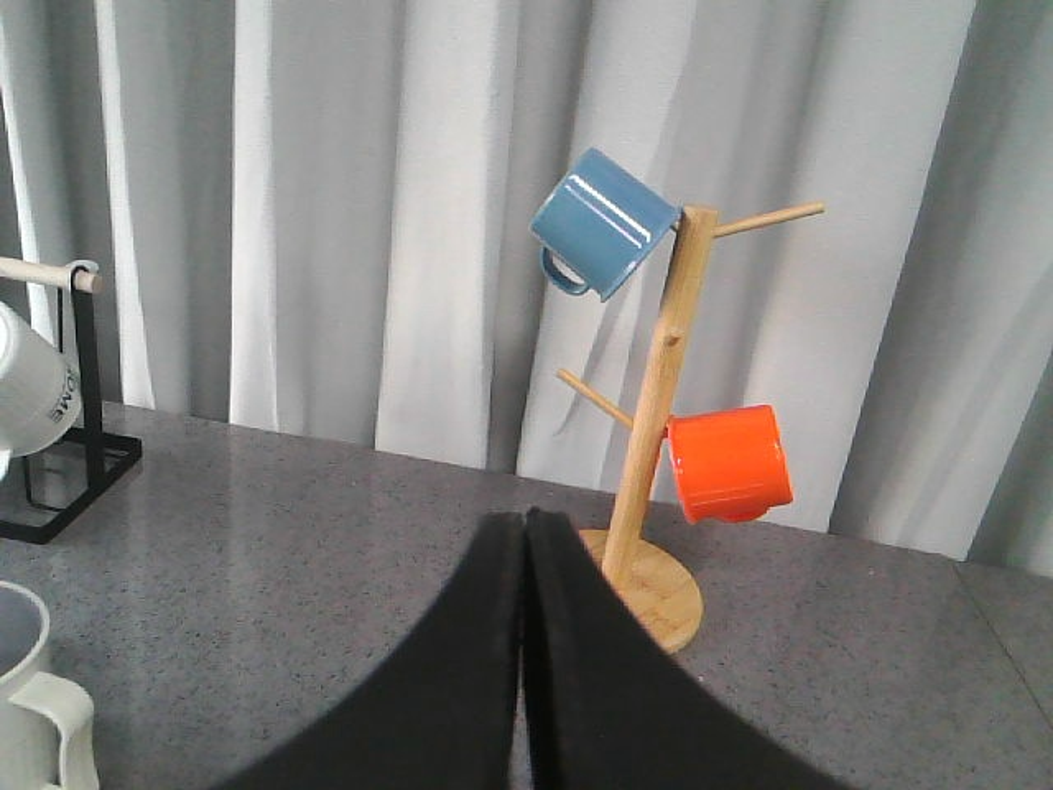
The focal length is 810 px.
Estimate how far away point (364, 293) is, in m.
0.720
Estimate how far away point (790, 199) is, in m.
0.618
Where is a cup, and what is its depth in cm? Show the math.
Position in the image: (601, 221)
Opposite edges: (552, 194), (639, 264)
Apparent span = √((639 − 552)² + (264 − 194)²) = 112 px
Physical span ≈ 6.6 cm
Distance from the camera = focal length × physical span / apparent span = 810 × 6.6 / 112 = 47.7 cm
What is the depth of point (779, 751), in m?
0.062
